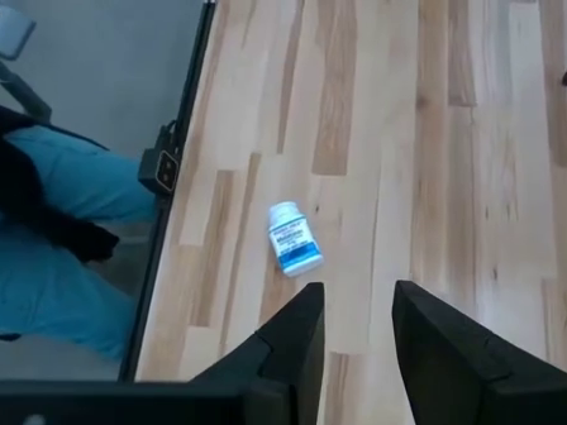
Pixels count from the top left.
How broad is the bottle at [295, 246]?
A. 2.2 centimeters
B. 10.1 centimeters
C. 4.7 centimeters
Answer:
C. 4.7 centimeters
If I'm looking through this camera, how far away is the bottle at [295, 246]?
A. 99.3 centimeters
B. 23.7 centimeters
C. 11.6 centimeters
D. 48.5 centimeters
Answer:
D. 48.5 centimeters
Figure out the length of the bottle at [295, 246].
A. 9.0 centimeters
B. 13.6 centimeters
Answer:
A. 9.0 centimeters
